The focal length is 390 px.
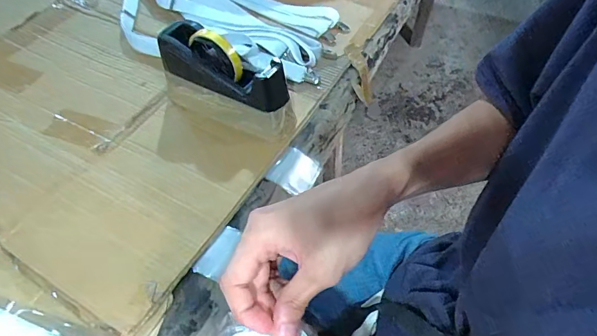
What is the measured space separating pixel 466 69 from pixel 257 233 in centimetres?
192.4

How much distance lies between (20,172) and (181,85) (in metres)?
0.237

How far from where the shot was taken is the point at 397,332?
1.424 feet

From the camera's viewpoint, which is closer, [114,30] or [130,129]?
[130,129]

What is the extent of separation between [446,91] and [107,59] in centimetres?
150.8

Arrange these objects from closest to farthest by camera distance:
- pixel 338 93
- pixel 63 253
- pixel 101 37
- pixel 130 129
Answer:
1. pixel 63 253
2. pixel 130 129
3. pixel 338 93
4. pixel 101 37

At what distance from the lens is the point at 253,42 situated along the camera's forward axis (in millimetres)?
653

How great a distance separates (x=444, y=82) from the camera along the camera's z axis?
1.814m

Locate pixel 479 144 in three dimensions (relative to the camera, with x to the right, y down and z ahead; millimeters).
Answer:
(149, -19, 319)

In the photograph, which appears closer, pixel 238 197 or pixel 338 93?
pixel 238 197

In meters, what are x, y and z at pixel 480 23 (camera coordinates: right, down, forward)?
(0.988, -0.783, 2.106)

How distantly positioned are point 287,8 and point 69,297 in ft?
1.912

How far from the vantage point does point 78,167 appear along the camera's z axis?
523 mm

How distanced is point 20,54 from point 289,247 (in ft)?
2.268

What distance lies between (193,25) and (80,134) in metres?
0.227

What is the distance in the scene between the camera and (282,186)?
52.8 cm

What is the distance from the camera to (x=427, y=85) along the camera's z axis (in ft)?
5.856

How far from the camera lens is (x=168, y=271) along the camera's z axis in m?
0.436

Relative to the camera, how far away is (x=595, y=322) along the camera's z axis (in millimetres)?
179

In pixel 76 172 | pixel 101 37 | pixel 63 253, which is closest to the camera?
pixel 63 253

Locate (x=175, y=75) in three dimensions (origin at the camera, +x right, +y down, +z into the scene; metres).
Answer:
(-0.178, -0.133, 0.560)

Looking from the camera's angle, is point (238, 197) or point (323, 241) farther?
point (238, 197)

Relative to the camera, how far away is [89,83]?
2.065 feet
